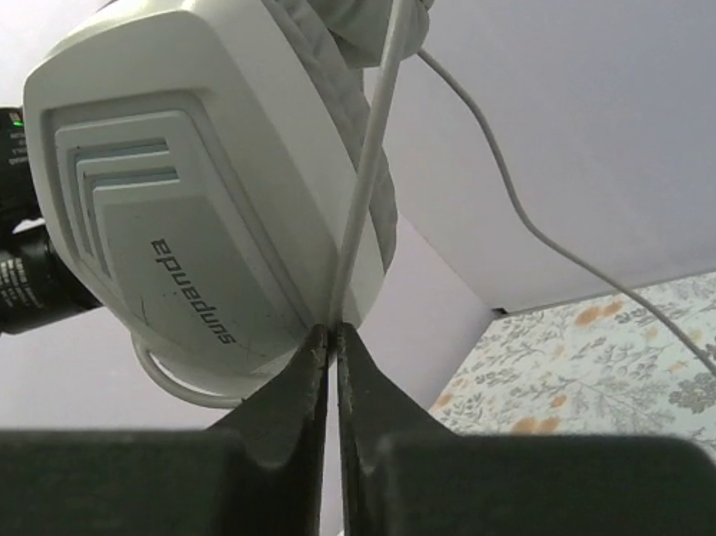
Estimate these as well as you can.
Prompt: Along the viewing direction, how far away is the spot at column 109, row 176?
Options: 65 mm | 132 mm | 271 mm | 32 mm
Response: 132 mm

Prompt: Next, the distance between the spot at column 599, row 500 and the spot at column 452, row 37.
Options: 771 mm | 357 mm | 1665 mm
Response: 771 mm

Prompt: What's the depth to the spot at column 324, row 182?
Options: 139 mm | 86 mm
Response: 139 mm

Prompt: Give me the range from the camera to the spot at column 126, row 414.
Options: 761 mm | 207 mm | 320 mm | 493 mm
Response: 761 mm

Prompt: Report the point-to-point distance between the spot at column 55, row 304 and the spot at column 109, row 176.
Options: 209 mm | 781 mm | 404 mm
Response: 209 mm

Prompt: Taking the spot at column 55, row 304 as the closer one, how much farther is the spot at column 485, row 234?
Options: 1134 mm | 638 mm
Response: 638 mm

